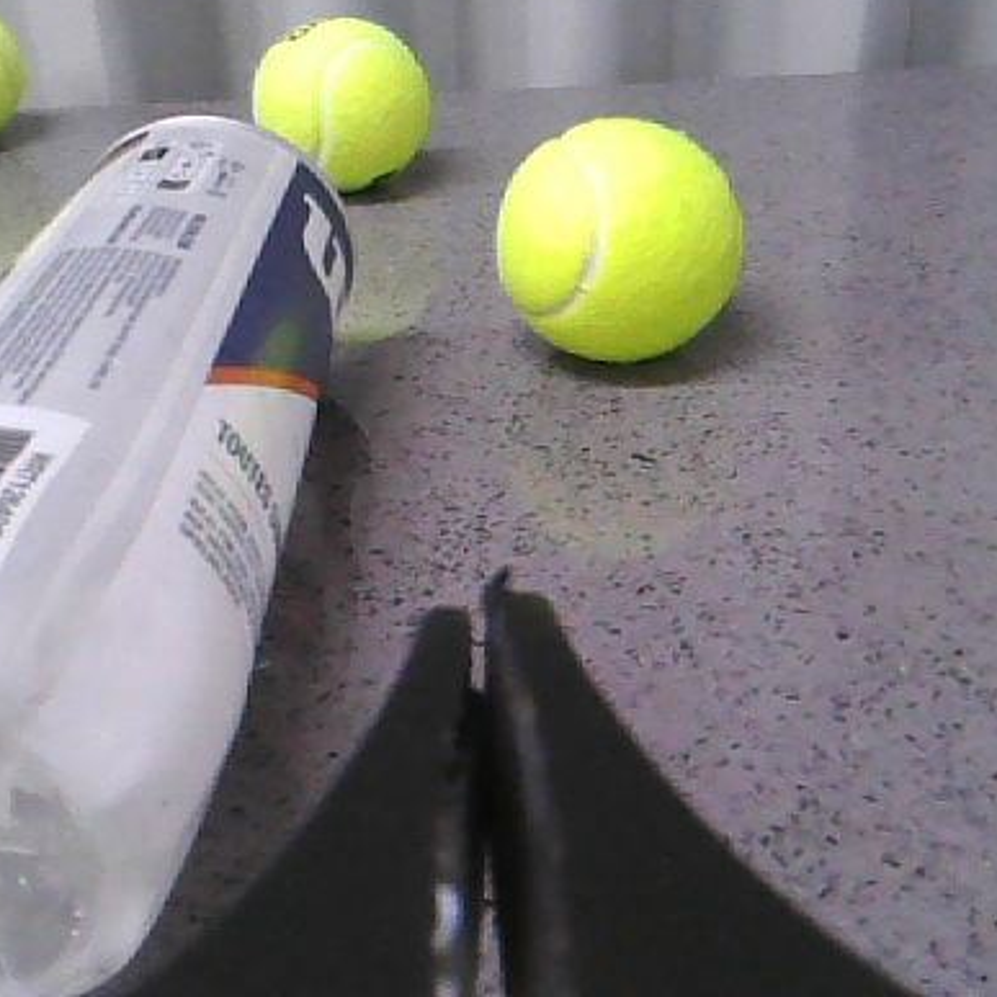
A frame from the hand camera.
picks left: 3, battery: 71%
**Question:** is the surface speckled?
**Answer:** yes, it has dark specks

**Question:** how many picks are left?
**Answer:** 3 picks

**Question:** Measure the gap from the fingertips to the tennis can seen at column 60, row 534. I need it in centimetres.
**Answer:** 7.9 cm away.

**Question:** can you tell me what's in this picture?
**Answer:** a black gripper points at a speckled grey surface with yellow-green tennis balls and a clear labelled tube lying on its side.

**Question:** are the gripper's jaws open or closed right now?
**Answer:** closed, or very nearly

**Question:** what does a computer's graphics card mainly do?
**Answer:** renders images for the display

